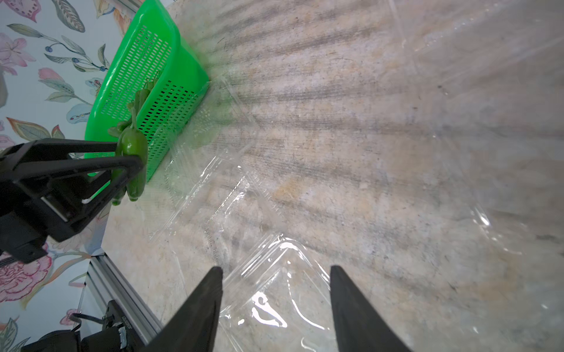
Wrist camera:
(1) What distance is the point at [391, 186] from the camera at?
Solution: 197 mm.
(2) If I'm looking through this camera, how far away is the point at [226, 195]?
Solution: 323 mm.
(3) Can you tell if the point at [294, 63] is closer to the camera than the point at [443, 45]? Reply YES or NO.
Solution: NO.
